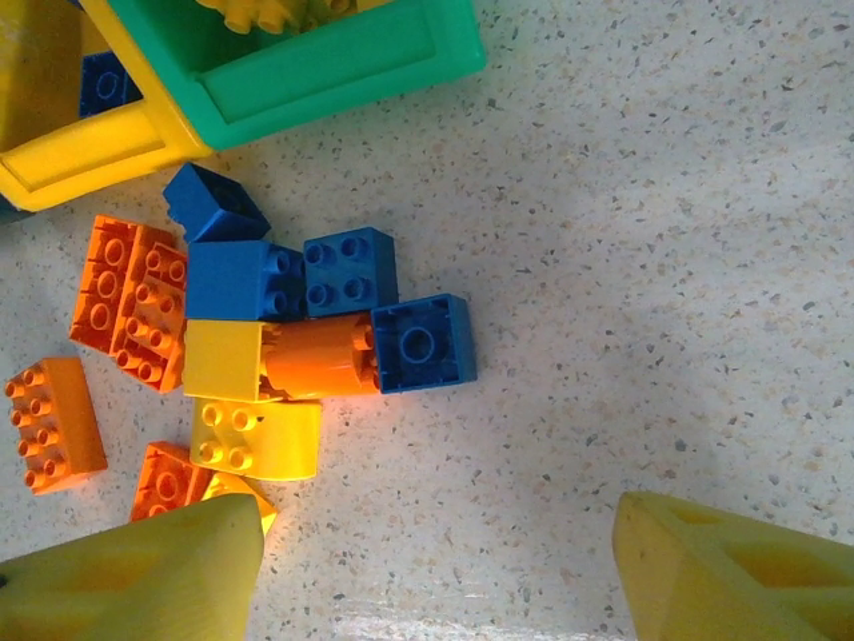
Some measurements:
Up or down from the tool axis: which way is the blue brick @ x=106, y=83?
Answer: up
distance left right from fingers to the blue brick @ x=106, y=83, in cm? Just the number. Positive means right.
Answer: -15.9
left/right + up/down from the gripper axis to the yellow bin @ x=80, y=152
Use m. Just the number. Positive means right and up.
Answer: [-0.159, 0.039]
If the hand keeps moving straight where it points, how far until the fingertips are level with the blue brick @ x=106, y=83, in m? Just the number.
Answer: 0.207
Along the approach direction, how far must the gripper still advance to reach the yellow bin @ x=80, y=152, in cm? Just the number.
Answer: 17.4
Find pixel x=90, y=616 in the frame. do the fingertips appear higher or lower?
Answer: higher
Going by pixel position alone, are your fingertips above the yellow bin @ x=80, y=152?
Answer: no
